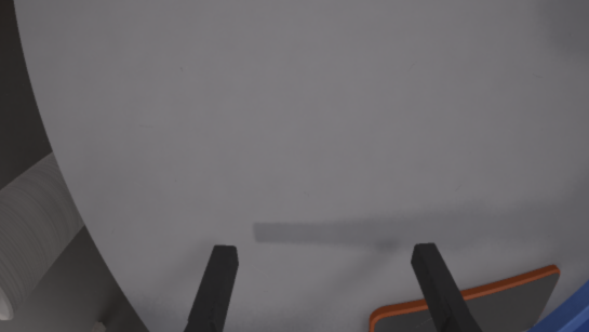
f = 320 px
**Question:** The point at 458,60 is how far from the point at 149,187? Answer in cm. Roughly is fine.
**Answer:** 15 cm.

**Question:** Which would the camera see as farther away: the tray at pixel 574,310 or the point at 144,214?
**Answer:** The tray at pixel 574,310.

**Question:** I need to know which of the phone at pixel 486,305 and the point at 79,253 is farther from the camera.
**Answer:** The point at 79,253.

